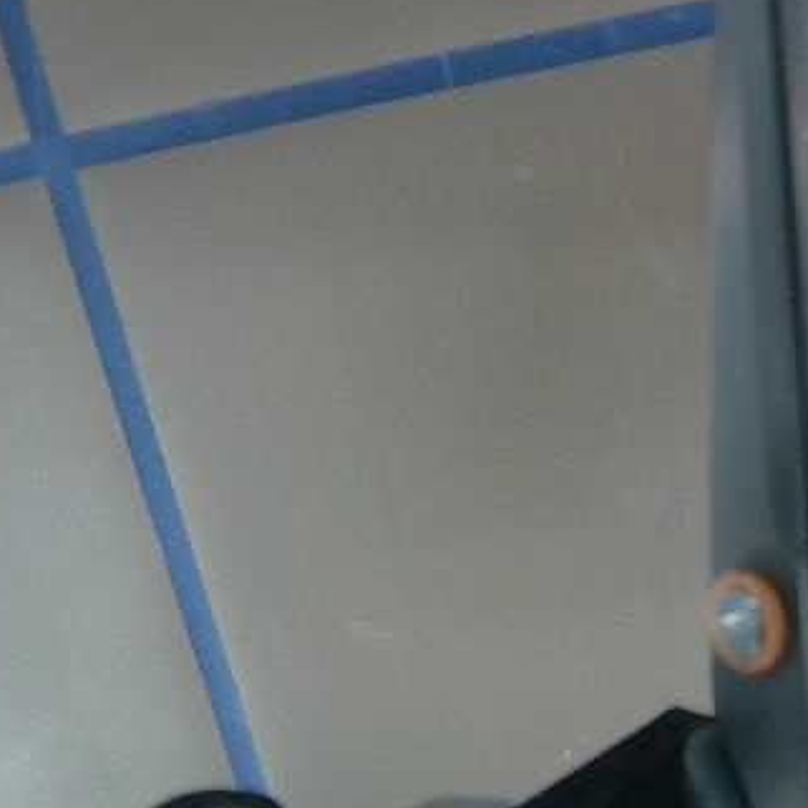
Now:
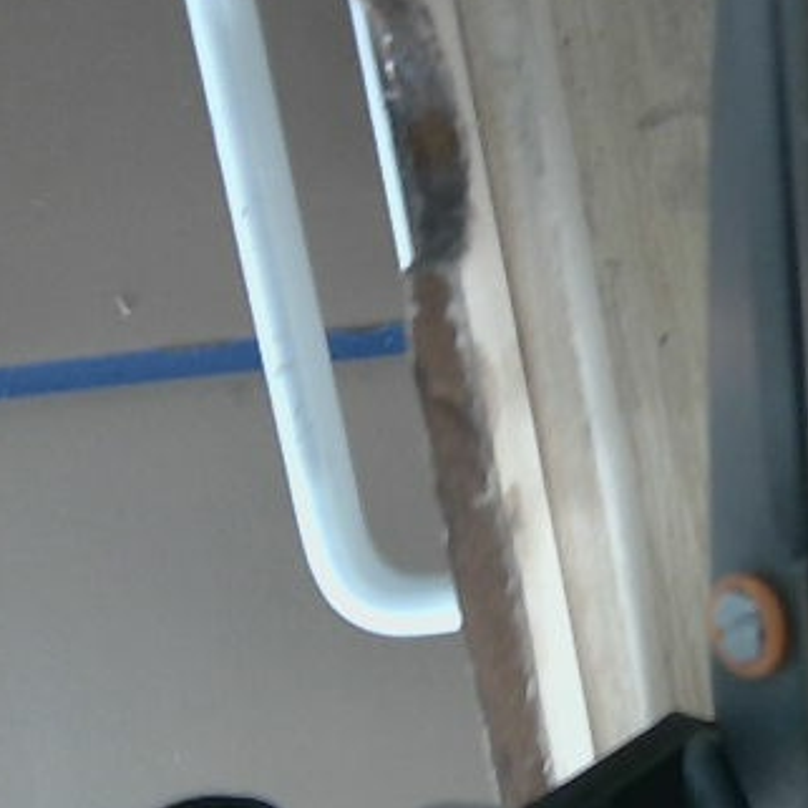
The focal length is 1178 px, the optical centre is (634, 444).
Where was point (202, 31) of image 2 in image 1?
out of view
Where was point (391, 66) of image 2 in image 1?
out of view
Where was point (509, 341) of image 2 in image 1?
out of view
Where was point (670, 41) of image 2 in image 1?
out of view
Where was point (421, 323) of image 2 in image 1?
out of view
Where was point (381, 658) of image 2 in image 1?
out of view
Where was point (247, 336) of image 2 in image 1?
out of view
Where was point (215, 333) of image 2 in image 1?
out of view
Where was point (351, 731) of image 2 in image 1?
out of view
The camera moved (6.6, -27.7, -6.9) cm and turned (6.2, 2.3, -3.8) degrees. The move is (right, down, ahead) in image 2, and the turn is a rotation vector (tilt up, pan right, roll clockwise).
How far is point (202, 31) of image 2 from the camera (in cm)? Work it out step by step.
Same point in image 1: out of view, so can't triangulate
Depth by eye ≈ 19.6 cm
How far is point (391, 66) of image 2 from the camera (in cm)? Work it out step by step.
Same point in image 1: out of view, so can't triangulate
Depth by eye ≈ 17.8 cm
